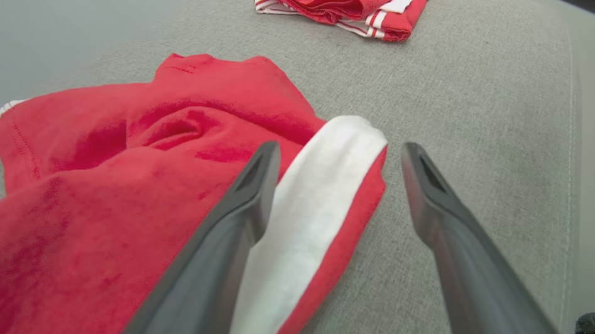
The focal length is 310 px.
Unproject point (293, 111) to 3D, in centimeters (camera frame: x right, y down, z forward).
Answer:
(-0.2, -2.7, 14.8)

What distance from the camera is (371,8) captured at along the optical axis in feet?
0.92

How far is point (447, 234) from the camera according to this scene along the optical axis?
0.07 m

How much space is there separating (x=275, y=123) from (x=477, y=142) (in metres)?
0.16

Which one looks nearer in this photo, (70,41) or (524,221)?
(524,221)

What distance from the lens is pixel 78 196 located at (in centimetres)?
11.1

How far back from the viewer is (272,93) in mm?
157

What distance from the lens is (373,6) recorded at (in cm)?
28.1

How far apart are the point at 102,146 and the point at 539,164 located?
29.5 centimetres

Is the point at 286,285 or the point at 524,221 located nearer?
the point at 286,285

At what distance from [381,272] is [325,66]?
0.591ft

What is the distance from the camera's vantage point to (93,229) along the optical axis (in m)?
0.11

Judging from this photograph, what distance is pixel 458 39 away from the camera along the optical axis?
0.28 m

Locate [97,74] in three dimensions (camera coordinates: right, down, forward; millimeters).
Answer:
(-188, -88, 297)

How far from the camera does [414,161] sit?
91 millimetres

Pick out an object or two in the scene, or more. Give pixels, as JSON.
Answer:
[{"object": "white band", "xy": [306, 215]}]

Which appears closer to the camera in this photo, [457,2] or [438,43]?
[438,43]

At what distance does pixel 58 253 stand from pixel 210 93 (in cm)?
8.9
